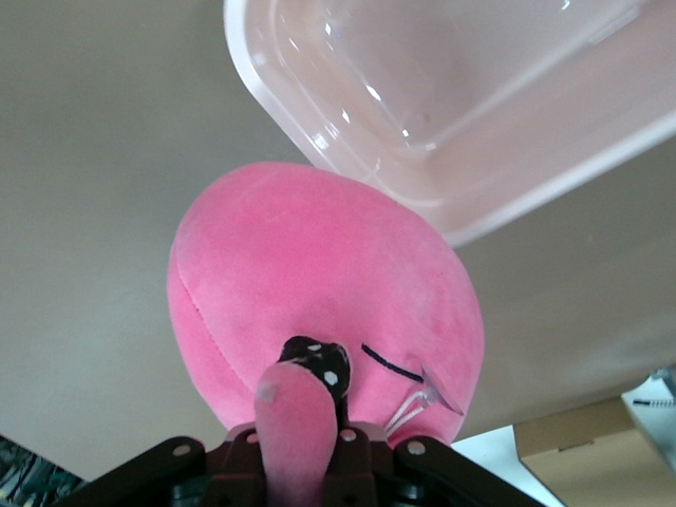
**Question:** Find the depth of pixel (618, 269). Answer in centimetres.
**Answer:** 47.4 cm

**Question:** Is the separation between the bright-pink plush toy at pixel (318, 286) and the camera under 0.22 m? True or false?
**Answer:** true

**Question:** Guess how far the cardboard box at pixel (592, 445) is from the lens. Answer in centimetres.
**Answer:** 57.2 cm

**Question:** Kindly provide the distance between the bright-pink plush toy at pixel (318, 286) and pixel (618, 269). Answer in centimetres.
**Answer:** 46.0 cm

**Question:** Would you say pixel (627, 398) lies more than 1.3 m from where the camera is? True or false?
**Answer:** false

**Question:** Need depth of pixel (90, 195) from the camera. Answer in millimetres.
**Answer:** 505 mm

